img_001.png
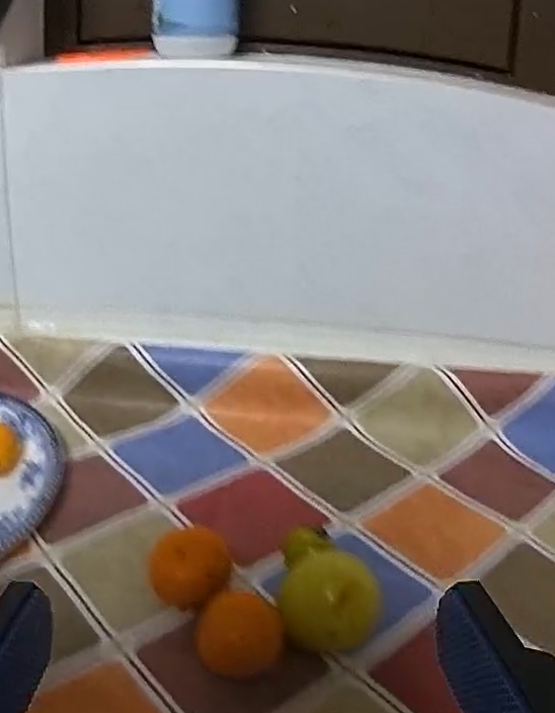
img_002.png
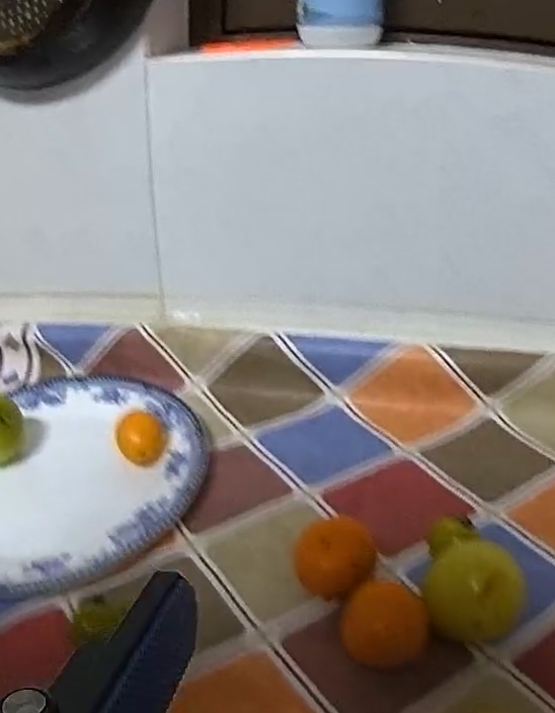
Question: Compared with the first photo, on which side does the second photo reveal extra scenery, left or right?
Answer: Left

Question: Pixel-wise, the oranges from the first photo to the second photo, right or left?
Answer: Right

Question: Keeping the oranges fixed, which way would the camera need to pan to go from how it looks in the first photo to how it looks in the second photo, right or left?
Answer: Left

